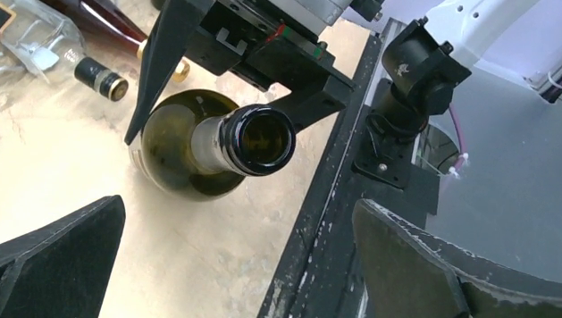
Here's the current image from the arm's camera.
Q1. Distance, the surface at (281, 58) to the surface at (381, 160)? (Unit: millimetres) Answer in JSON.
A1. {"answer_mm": 298}

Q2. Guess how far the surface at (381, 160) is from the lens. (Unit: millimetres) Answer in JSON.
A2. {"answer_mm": 499}

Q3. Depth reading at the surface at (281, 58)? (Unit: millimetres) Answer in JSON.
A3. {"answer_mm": 238}

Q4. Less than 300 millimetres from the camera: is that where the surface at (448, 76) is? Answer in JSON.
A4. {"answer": false}

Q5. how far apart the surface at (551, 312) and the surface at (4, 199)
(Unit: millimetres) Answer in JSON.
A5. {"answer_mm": 424}

